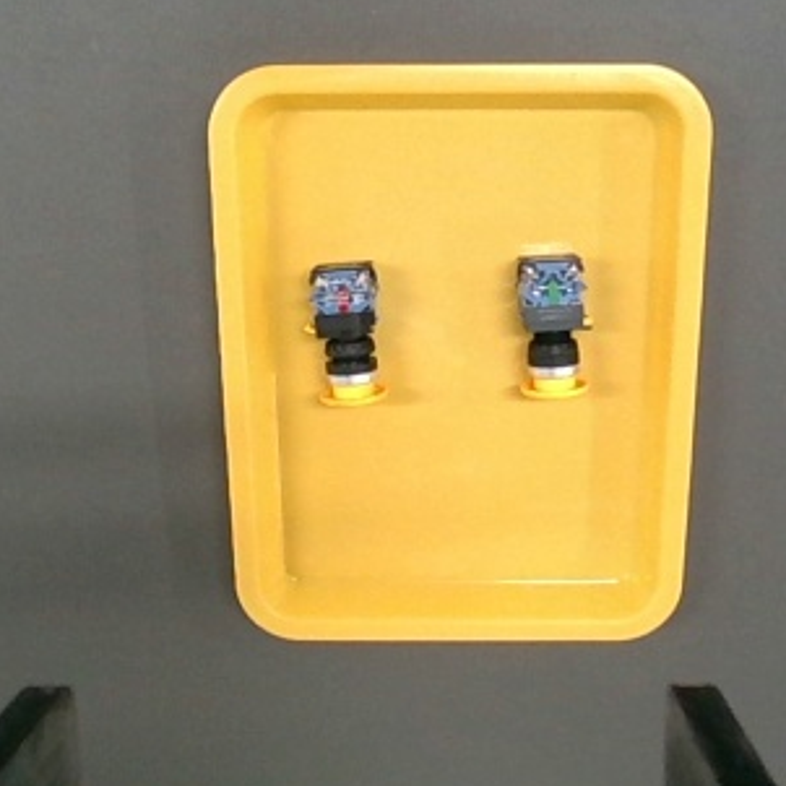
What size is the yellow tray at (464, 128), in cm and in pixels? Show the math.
True size: about 33.2 cm
Opposite edges: (460, 66), (460, 641)
Size in pixels = 641 - 66 = 575 px
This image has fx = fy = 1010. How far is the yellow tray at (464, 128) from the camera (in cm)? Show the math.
Distance = focal length * true size / size in pixels = 1010 * 33.2 / 575 = 58.3 cm
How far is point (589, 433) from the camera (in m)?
0.597
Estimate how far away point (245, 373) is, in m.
0.567
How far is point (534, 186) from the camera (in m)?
0.560
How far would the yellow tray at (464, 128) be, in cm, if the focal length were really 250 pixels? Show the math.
Distance = focal length * true size / size in pixels = 250 * 33.2 / 575 = 14.4 cm
